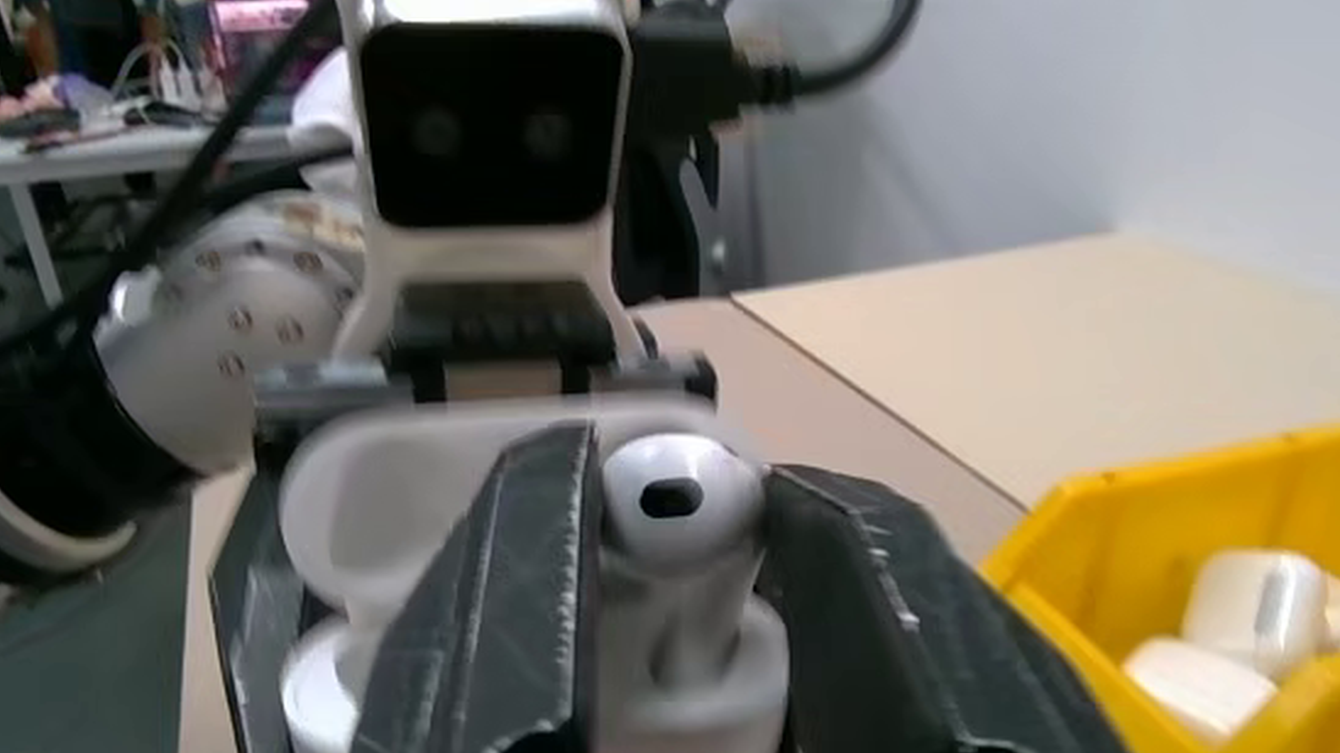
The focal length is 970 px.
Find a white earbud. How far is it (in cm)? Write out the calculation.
Position in the image: (681, 499)
Endpoints: (679, 686), (685, 436)
Size in the image = √((685 - 679)² + (686 - 436)²) = 250 px
Physical size ≈ 2.8 cm
Depth = focal length × physical size / size in the image = 970 × 2.8 / 250 = 10.9 cm
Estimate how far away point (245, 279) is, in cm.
22.4
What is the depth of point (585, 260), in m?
0.164
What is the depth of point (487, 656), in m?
0.062
